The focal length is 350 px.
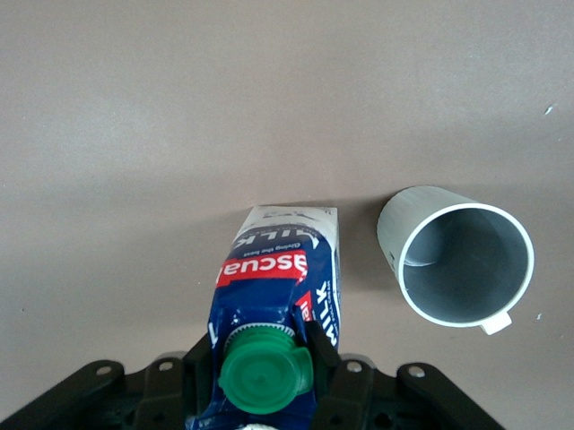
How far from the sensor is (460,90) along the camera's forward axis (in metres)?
0.28

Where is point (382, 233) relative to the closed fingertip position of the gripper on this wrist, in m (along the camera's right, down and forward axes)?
(0.087, -0.050, 0.122)

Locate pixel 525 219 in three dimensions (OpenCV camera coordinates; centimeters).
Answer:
(20.5, 0.1, 30.1)

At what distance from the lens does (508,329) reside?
32.6 centimetres

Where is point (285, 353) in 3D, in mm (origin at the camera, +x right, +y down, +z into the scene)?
(-2, 49, 125)

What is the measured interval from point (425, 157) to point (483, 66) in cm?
8.2

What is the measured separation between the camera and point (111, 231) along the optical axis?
33.3cm

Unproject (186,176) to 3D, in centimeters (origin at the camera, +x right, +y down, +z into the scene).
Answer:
(-9.3, -3.9, 31.3)

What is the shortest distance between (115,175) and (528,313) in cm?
40.5

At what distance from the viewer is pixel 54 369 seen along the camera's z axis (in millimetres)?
378

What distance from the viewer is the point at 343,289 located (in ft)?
1.08

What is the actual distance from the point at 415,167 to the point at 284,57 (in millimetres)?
143

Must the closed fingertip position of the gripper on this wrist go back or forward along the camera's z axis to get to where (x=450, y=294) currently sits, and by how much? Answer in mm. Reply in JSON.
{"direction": "forward", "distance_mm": 99}

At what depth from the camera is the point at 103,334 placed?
0.36 metres

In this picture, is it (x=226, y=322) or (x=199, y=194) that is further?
(x=199, y=194)

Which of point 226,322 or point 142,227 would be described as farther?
point 142,227

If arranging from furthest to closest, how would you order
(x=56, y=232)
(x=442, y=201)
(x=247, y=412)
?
(x=56, y=232) > (x=442, y=201) > (x=247, y=412)

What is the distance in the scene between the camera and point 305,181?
307mm

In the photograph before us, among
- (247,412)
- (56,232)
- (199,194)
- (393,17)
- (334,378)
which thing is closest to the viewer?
(334,378)

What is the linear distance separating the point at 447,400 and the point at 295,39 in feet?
0.89

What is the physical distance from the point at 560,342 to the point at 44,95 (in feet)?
1.72

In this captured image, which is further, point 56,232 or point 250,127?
point 56,232

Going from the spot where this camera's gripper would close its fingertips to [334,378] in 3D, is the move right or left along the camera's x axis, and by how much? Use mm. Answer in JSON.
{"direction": "right", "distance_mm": 25}

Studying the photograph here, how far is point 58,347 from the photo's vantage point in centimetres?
37.0

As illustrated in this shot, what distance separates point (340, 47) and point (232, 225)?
0.18 meters

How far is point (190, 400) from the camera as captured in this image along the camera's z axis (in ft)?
0.39

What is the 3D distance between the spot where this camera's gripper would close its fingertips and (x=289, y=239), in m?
0.06
